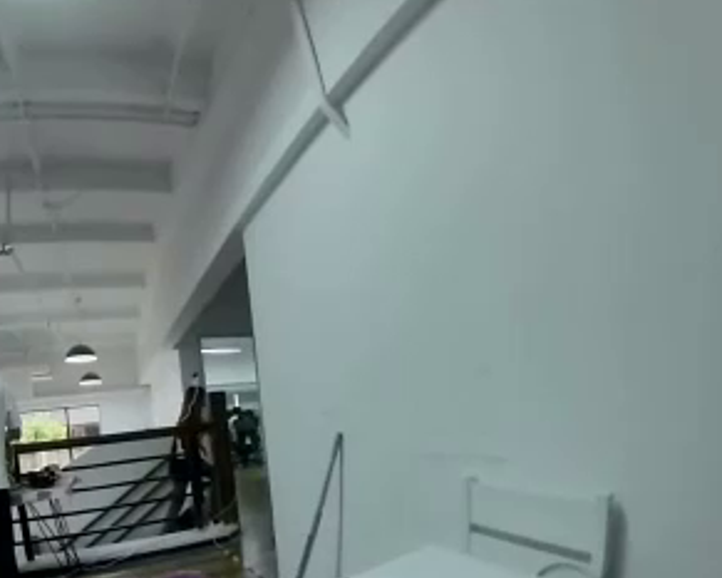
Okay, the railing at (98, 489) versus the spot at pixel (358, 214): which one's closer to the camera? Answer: The spot at pixel (358, 214)
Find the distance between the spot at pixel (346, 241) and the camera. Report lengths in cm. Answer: 129 cm
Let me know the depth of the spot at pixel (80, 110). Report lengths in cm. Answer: 211 cm
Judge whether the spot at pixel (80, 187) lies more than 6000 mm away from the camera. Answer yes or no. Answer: No
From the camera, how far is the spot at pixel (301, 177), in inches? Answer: 61 in
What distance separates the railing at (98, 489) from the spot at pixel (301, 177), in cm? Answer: 244 cm
